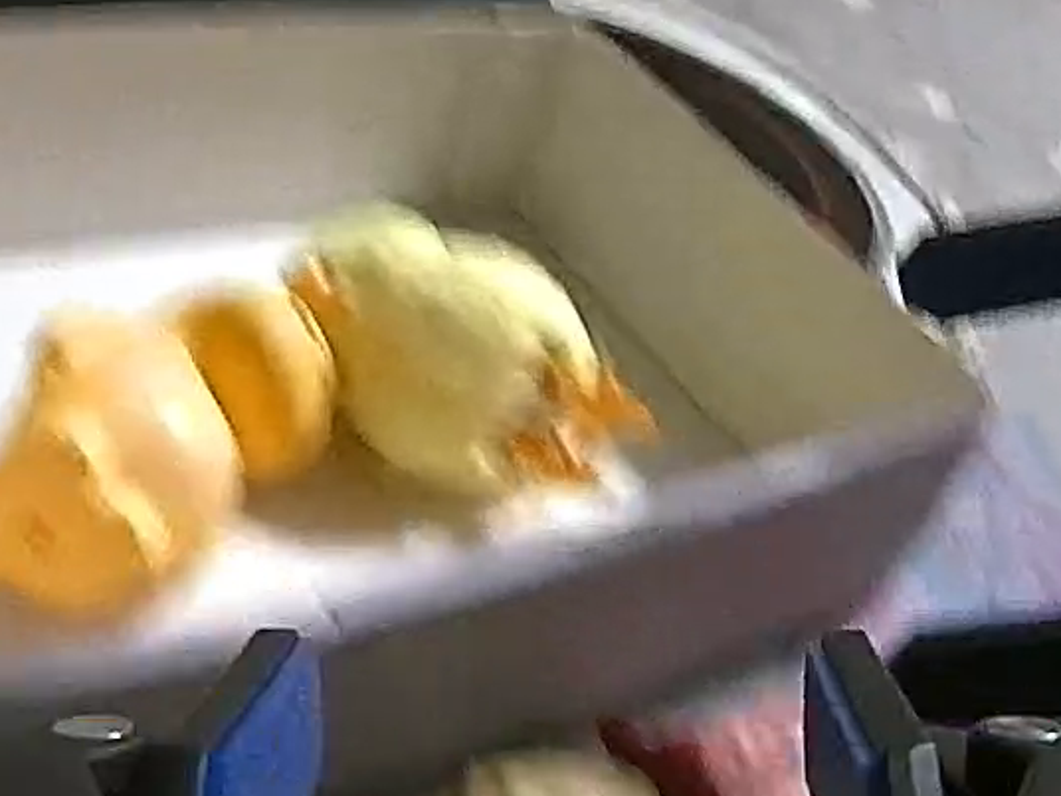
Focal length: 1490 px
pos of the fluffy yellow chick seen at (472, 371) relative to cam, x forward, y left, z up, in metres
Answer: [0.332, 0.019, -0.011]
